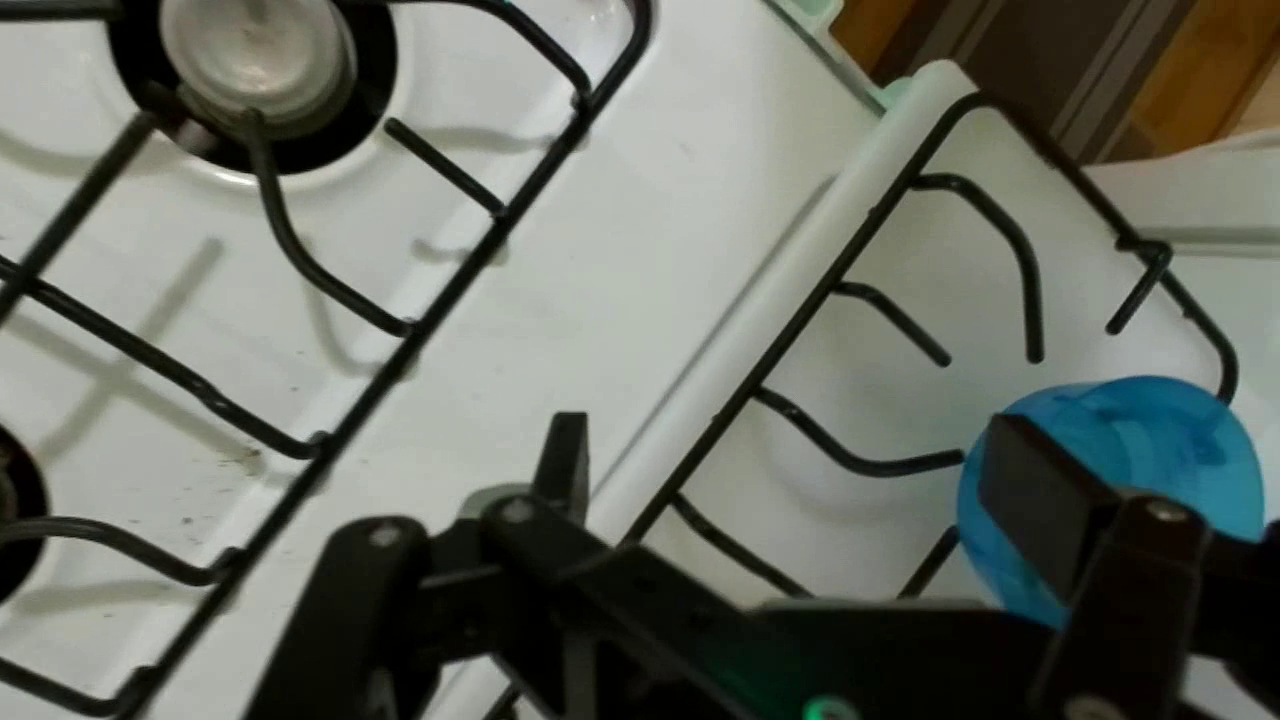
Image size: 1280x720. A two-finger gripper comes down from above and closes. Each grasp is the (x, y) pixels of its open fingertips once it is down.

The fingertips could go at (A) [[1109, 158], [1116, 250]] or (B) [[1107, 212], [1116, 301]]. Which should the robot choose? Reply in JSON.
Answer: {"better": "B", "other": "finger_hits_object"}

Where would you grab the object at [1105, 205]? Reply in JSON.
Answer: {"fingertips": [[1077, 259], [1087, 344]]}

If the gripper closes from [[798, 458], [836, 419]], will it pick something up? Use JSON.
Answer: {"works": true}

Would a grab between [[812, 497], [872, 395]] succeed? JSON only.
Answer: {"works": true}

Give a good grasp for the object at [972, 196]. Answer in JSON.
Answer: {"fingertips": [[769, 471], [840, 389]]}

